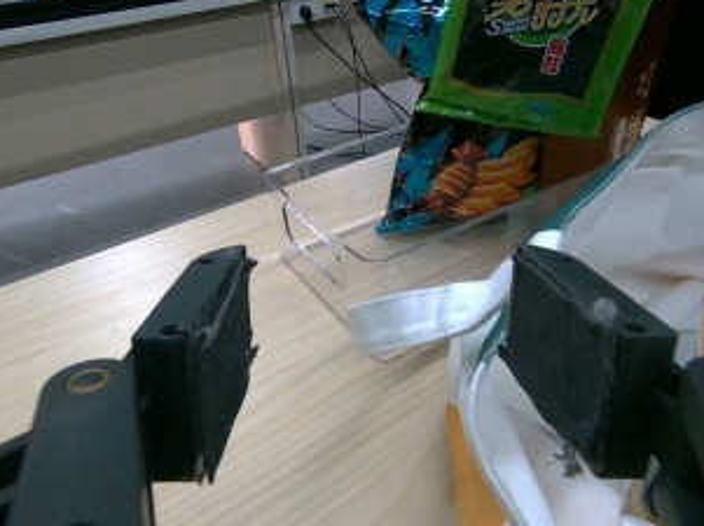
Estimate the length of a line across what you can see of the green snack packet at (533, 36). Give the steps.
Actual size ≈ 10.8 cm
Endpoints: (447, 22), (630, 53)
Size in the image = √((630 - 447)² + (53 - 22)²) = 186 px
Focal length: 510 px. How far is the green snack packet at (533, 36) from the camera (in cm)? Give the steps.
Distance from the camera = focal length · actual size / size in the image = 510 · 10.8 / 186 = 29.6 cm
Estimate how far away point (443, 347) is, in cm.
33.1
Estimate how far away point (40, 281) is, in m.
0.428
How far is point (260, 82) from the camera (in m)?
1.601
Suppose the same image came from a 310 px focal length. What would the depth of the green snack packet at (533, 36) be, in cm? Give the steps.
Distance from the camera = focal length · actual size / size in the image = 310 · 10.8 / 186 = 18.0 cm
